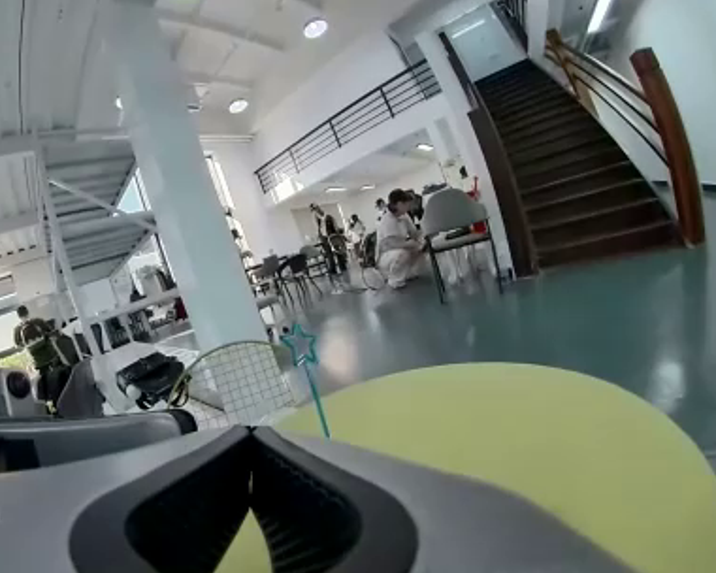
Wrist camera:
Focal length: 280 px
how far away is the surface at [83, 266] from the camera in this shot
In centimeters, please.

131.9 centimeters

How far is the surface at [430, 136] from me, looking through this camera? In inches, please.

214.2 inches

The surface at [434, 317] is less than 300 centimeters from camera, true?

Yep

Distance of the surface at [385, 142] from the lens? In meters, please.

5.830 meters

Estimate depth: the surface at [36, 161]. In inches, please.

23.1 inches

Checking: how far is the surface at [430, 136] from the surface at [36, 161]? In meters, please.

6.051 meters

